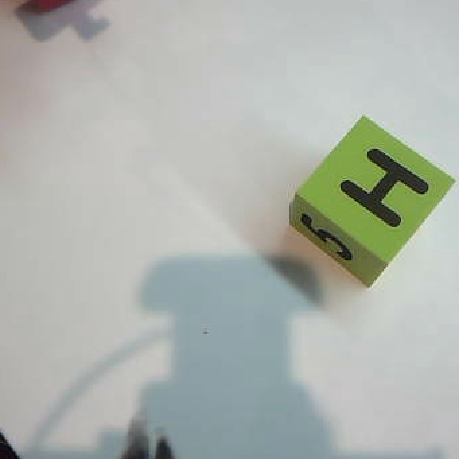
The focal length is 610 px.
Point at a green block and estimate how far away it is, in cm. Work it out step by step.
Pixel: (372, 190)
Edges: (325, 250), (407, 147)
Size in the image = √((407 - 325)² + (250 - 147)²) = 132 px
Actual size ≈ 6.3 cm
Distance = focal length · actual size / size in the image = 610 · 6.3 / 132 = 29.1 cm
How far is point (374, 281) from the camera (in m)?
0.310
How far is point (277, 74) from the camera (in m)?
0.351
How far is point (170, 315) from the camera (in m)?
0.312
